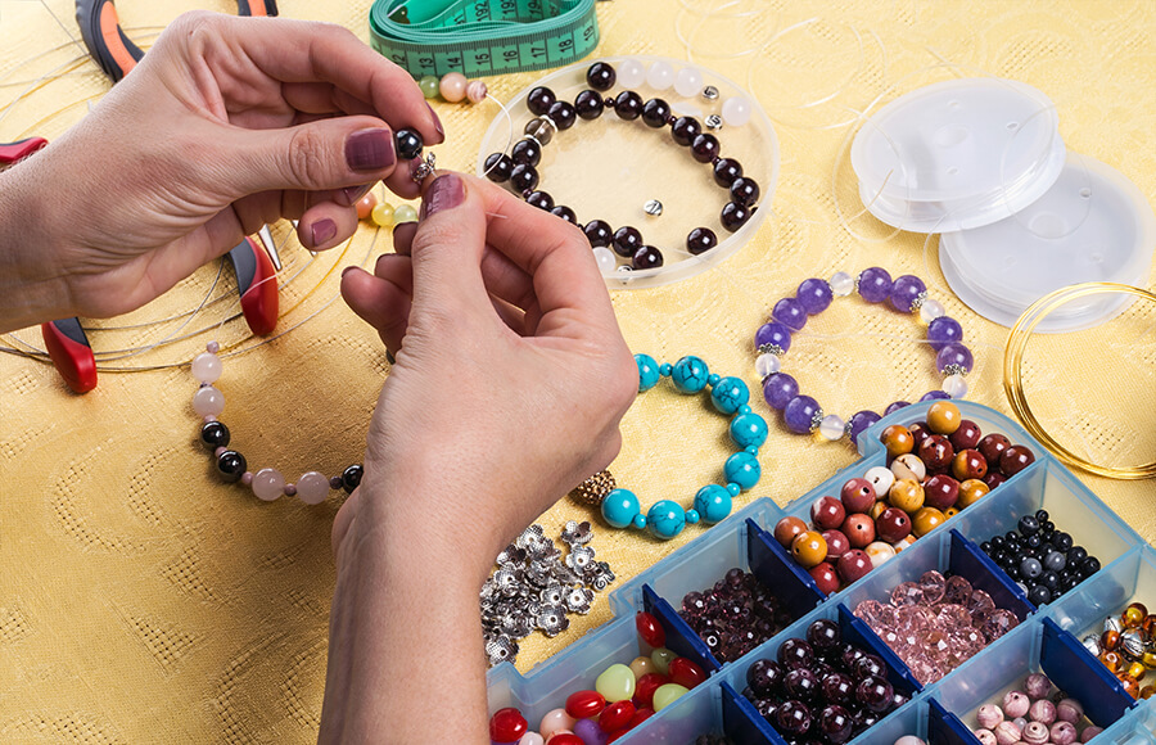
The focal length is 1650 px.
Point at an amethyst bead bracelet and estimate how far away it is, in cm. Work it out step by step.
Location: (817, 303)
Edges: (755, 370), (956, 321)
Apparent span = sqrt((956 - 755)^2 + (370 - 321)^2) = 207 px
Actual span: about 6.5 cm
Distance from the camera = focal length * actual span / apparent span = 1650 * 6.5 / 207 = 51.8 cm
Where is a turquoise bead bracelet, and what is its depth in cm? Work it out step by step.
Location: (732, 468)
Edges: (654, 534), (730, 376)
Apparent span = sqrt((730 - 654)^2 + (534 - 376)^2) = 175 px
Actual span: about 5.2 cm
Distance from the camera = focal length * actual span / apparent span = 1650 * 5.2 / 175 = 49.0 cm
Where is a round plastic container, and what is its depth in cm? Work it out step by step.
Location: (648, 168)
Edges: (493, 122), (768, 204)
Apparent span = sqrt((768 - 493)^2 + (204 - 122)^2) = 287 px
Actual span: about 9.9 cm
Distance from the camera = focal length * actual span / apparent span = 1650 * 9.9 / 287 = 56.9 cm
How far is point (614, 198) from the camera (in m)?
0.565
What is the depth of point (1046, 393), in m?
0.508
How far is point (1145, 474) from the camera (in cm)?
48.6
